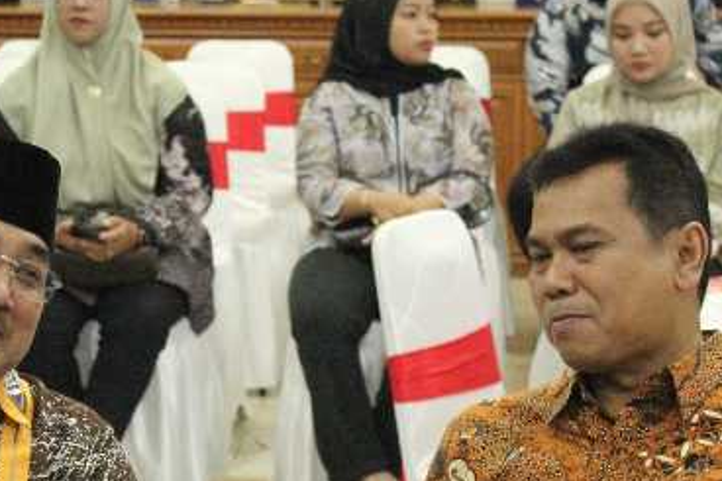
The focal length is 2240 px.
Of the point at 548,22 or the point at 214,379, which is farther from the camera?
the point at 548,22

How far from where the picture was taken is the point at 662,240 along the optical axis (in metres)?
2.39

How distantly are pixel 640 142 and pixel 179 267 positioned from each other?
327 cm

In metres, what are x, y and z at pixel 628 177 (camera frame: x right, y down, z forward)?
(0.28, -0.07, 2.40)

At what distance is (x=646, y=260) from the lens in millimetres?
2372

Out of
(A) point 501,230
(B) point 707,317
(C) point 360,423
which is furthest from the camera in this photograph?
(A) point 501,230

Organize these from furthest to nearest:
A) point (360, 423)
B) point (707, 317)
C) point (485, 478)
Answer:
point (360, 423) → point (707, 317) → point (485, 478)

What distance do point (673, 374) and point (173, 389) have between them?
344 cm

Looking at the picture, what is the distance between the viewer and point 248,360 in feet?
22.6

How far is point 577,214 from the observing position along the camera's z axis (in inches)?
93.9

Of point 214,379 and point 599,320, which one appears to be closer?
point 599,320

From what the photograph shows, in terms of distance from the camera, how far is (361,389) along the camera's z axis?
5464 millimetres

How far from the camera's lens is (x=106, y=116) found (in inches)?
223

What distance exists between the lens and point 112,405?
212 inches

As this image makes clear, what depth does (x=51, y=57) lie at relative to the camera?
582cm

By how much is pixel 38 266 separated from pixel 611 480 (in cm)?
68

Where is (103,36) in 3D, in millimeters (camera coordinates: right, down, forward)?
(-668, -528, 5798)

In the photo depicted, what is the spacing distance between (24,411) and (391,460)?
323 cm

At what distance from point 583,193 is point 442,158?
11.6 feet

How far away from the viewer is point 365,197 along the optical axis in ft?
18.6

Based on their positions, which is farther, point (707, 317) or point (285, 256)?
point (285, 256)

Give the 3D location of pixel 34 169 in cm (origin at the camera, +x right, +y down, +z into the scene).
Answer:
(-36, -8, 247)

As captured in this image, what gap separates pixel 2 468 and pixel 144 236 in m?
3.15
